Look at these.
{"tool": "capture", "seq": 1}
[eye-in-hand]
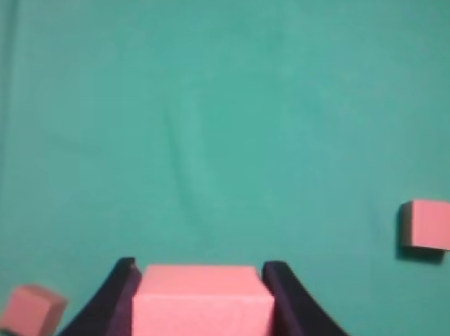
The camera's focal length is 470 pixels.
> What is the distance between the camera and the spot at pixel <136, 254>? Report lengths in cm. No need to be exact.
36
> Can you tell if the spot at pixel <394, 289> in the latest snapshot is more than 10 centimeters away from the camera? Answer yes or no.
Yes.
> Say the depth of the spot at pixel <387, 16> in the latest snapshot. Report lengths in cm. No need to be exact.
36
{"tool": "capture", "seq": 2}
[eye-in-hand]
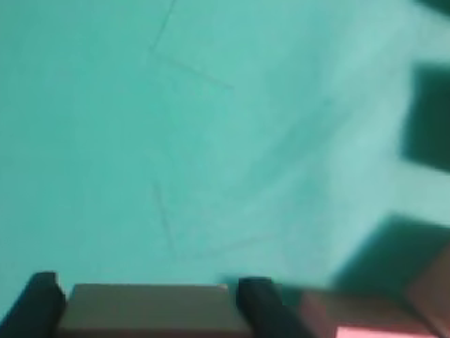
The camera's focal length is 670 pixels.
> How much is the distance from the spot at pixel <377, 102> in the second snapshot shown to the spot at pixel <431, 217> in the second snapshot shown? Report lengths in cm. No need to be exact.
4
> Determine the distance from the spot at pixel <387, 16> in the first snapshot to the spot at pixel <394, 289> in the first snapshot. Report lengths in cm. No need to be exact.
20
